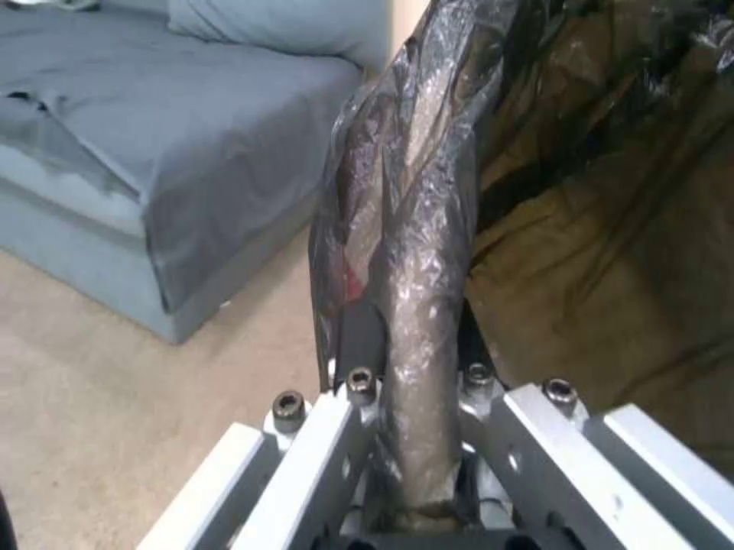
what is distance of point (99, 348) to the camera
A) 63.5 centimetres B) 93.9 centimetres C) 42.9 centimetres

A

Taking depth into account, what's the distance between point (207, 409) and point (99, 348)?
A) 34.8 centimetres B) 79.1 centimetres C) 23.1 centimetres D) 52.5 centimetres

C

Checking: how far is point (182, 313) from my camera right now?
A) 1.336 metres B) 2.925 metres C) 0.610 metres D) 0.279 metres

C

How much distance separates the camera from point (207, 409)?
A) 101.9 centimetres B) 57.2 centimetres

B

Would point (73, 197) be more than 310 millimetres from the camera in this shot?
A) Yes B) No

A

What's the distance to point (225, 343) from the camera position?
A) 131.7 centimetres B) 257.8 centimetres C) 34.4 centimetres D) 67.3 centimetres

D

